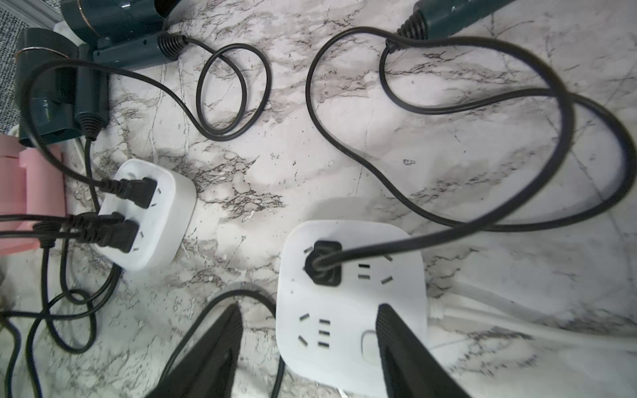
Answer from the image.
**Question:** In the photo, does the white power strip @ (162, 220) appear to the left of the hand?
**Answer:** Yes.

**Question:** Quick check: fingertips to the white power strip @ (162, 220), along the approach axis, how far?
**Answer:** 11.7 cm.

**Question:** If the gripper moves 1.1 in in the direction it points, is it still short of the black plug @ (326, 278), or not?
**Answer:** Yes.

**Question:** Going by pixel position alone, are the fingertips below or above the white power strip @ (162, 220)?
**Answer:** Below.

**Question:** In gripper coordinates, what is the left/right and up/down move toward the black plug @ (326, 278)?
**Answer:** Right: 1.0 cm; down: 2.9 cm.

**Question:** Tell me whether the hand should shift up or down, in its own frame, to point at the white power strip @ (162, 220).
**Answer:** Down.

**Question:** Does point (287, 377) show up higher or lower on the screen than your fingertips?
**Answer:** Lower.

